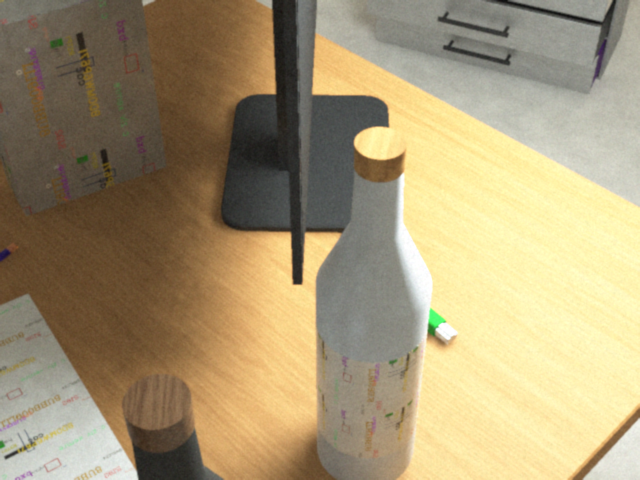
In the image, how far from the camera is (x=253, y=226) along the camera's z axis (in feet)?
3.045

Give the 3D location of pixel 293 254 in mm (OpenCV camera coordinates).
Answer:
(-20, 11, 730)

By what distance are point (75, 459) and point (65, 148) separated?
12.57 inches

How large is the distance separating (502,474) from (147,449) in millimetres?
395

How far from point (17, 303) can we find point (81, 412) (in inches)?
5.66

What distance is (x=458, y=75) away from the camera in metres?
2.187

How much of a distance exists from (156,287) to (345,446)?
271mm

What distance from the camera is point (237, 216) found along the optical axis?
3.071ft

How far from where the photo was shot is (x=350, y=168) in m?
0.988

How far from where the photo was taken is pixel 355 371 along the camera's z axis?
635mm

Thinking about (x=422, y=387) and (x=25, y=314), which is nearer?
(x=422, y=387)

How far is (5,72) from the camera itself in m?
0.844

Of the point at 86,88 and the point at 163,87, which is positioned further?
the point at 163,87

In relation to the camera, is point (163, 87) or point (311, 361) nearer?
point (311, 361)

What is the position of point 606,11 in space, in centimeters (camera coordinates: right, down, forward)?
(58.8, -46.9, 196.9)

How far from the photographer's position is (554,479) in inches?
28.90

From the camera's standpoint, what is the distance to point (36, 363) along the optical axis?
2.681 ft
